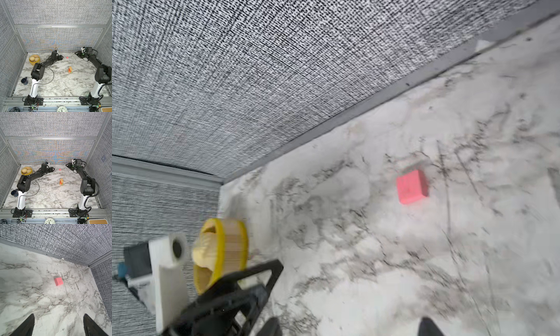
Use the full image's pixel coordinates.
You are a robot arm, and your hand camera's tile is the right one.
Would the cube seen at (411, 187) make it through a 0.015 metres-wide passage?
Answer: No
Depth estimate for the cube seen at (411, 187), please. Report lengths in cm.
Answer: 29.1 centimetres or so.
